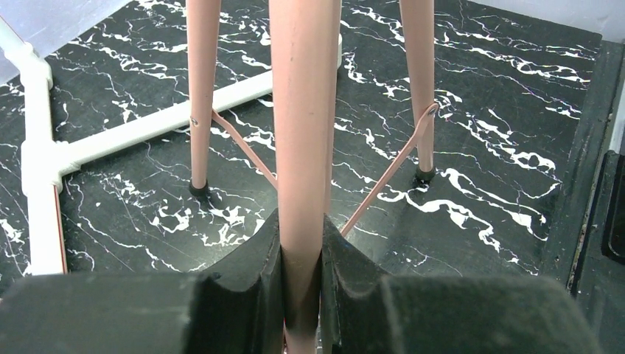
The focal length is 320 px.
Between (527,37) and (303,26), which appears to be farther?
(527,37)

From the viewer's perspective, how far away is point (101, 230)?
0.329 m

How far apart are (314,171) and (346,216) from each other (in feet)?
0.804

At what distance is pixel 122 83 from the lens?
0.447 meters

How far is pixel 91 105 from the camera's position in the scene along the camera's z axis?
428mm

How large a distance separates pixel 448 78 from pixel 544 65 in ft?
0.443

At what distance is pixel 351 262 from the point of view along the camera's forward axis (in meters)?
0.086

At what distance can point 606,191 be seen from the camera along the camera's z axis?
32.6cm

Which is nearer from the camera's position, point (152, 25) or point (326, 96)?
point (326, 96)

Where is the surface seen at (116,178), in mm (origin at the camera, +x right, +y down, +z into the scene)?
(-219, -1, 362)

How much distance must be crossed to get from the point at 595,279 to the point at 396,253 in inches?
6.92

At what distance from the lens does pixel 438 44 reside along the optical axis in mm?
456

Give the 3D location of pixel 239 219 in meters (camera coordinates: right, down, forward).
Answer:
(-0.069, 0.040, 0.328)

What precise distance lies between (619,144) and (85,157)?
603mm

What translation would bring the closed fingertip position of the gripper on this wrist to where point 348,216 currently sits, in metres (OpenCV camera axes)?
(0.045, 0.019, 0.174)

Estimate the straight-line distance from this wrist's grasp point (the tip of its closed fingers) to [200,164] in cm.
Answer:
17.2

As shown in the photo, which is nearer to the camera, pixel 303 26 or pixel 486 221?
pixel 303 26

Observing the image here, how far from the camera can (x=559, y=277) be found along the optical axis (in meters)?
0.283

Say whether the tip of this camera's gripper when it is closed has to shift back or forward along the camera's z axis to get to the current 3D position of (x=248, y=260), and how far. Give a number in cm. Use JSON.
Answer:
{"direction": "back", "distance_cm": 6.3}

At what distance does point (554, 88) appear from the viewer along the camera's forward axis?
40.1 cm

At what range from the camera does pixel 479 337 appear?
0.097 ft

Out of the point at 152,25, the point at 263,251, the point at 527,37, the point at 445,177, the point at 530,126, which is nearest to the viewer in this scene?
the point at 263,251

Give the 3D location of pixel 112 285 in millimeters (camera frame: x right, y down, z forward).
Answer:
(-20, 11, 33)

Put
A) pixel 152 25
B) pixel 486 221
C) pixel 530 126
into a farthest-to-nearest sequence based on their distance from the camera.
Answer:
pixel 152 25 → pixel 530 126 → pixel 486 221

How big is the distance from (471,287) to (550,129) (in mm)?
435

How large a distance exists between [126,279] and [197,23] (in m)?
0.168

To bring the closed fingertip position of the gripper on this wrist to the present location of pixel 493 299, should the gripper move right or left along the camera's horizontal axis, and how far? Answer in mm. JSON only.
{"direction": "right", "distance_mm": 21}
